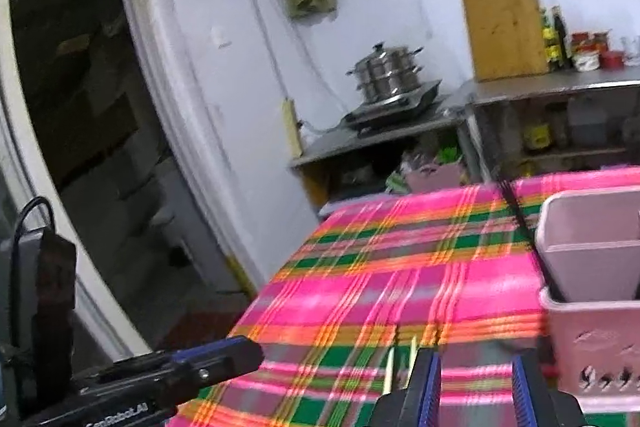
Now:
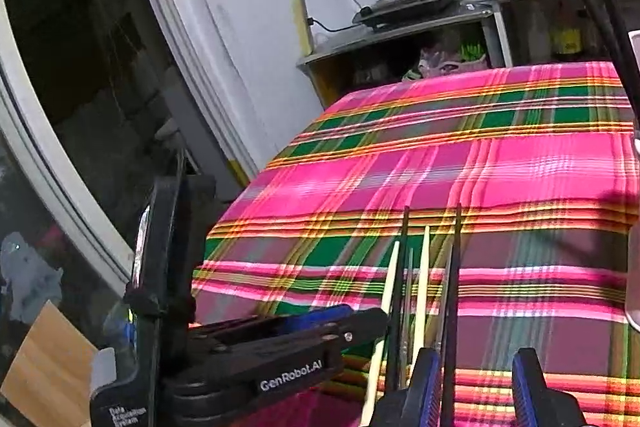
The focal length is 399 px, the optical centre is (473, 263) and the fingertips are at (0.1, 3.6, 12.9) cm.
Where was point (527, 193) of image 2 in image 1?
[490, 308]
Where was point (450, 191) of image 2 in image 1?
[430, 308]
